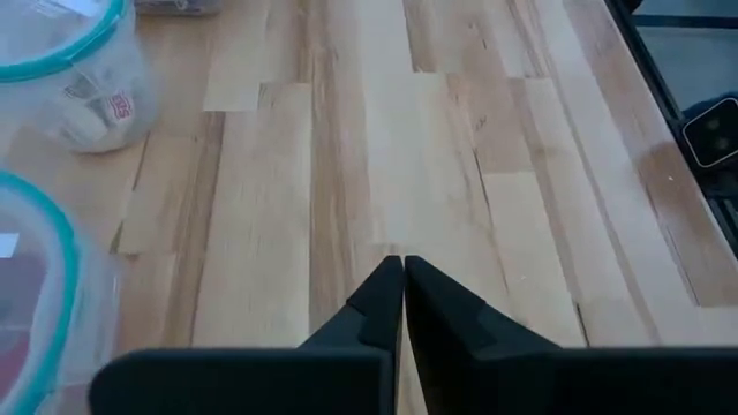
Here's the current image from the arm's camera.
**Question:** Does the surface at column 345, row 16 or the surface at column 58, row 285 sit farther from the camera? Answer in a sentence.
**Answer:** The surface at column 345, row 16 is more distant.

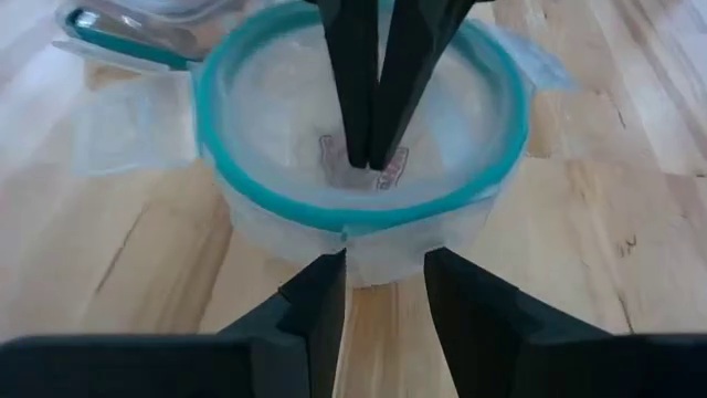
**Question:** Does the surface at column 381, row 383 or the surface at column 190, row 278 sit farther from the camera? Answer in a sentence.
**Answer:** The surface at column 190, row 278 is more distant.

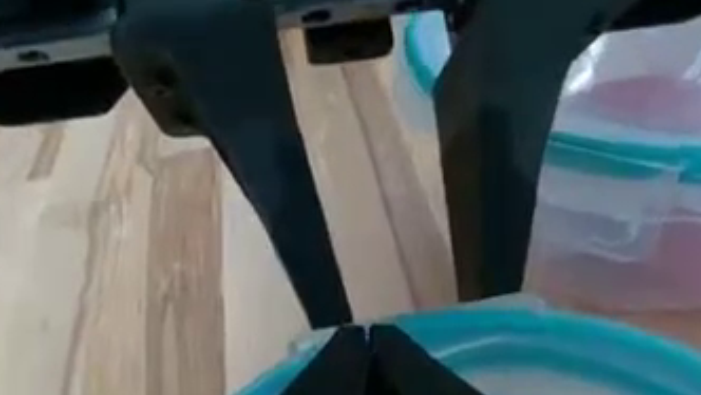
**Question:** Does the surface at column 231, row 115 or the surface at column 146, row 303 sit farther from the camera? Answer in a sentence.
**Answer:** The surface at column 146, row 303 is more distant.

